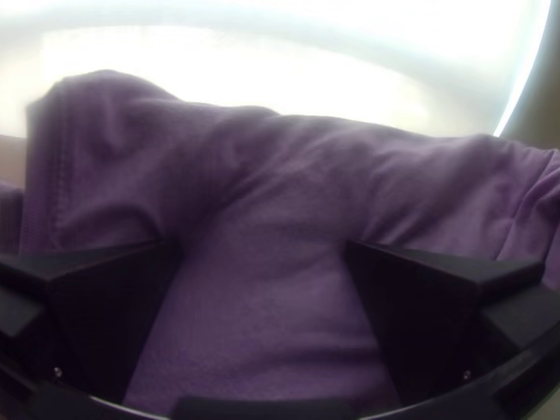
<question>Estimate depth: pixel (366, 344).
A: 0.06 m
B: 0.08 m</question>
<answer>B</answer>
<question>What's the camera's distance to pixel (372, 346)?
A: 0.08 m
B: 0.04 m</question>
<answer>A</answer>
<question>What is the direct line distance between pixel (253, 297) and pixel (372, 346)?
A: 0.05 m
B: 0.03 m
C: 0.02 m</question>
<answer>A</answer>
